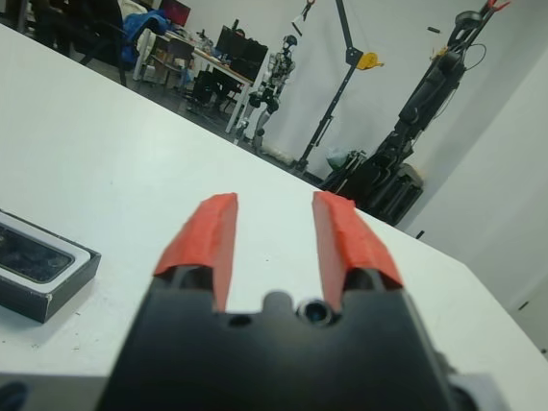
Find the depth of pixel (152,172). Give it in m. approximately 0.37 m
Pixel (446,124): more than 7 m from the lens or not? no
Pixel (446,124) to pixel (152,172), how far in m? approximately 3.29 m
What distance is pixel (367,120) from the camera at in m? approximately 3.00 m
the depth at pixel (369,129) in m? approximately 3.02 m
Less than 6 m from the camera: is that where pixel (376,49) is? yes
